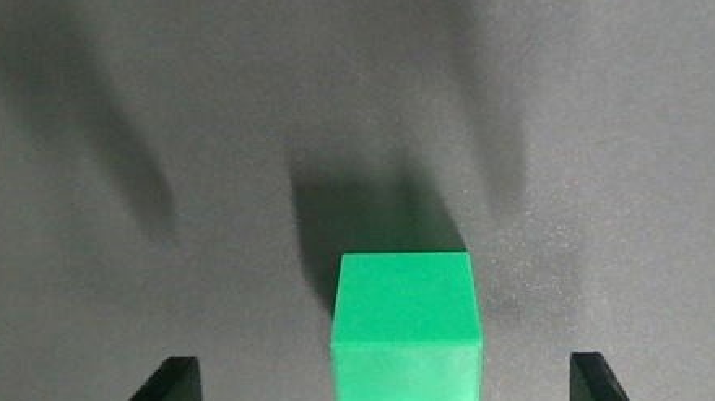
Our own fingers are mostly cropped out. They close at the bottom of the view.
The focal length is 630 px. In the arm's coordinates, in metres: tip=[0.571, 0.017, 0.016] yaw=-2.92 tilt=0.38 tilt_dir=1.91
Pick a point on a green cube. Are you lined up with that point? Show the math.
Green cube: at (407, 348)
Spot straight below the gripper: (388, 395)
Error right in the image ≈ 0.006 m
Error up in the image ≈ 0.026 m
Image right, in the arm's axes = (cos(yaw), sin(yaw)) = (cos(-2.92), sin(-2.92)) = (-0.976, -0.220)
Image up, in the arm's axes = (-sin(yaw), cos(yaw)) = (0.220, -0.976)
Move = error right × image right + error up × image up = 0.006 × (-0.976, -0.220) + 0.026 × (0.220, -0.976) = (0.000, -0.027) m
Goal = tip + move = (0.571, 0.017) + (0.000, -0.027) = (0.571, -0.010) m
Distance to move = √(0.000² + (-0.027)²) = 0.027 m
Lined up (within 0.02 m)? 0.027 ≥ 0.02, so no
